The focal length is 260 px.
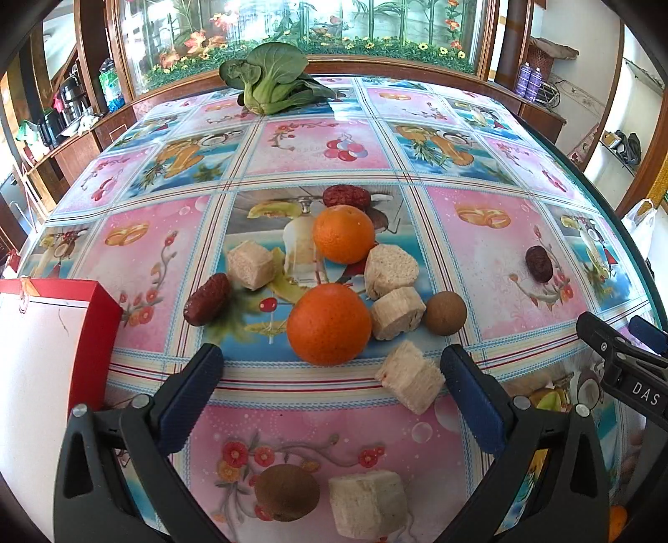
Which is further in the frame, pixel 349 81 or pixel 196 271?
pixel 349 81

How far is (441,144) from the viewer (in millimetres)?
239

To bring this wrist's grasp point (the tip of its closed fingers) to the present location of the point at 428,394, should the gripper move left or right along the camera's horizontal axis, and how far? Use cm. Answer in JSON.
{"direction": "right", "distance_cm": 3.6}

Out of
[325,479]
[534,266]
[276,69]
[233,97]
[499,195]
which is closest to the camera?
[325,479]

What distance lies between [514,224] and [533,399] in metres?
0.14

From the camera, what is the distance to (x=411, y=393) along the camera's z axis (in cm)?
8.2

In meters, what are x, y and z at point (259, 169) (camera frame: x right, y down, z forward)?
(-0.061, -0.089, 0.198)

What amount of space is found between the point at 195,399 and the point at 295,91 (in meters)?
0.35

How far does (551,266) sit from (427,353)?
0.11m

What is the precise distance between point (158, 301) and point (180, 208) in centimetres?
8.4

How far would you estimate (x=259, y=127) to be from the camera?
257 millimetres

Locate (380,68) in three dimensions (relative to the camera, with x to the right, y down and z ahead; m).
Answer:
(0.217, -0.914, 0.851)

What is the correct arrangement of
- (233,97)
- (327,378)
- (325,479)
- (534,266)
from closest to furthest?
1. (325,479)
2. (327,378)
3. (534,266)
4. (233,97)

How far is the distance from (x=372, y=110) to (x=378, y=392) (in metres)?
0.33

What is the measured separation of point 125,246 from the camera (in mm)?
151

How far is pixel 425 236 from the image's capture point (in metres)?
0.15

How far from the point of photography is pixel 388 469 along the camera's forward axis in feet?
0.27

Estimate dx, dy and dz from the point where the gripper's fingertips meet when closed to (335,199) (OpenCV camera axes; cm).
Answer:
(0.3, -8.2, 2.4)

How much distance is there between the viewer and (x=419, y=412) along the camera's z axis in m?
0.08

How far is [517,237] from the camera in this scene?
158 millimetres

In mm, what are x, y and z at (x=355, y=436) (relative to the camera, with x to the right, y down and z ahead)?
(10, 66, 91)

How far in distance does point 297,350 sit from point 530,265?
0.517ft

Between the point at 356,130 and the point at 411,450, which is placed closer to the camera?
the point at 411,450

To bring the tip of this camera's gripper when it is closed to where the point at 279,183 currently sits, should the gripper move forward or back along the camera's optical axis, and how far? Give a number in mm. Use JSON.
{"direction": "forward", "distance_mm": 54}

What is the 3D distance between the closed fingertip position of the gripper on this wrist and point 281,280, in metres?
0.04

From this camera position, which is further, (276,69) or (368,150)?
(276,69)

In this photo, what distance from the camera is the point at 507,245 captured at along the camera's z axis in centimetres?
15.3
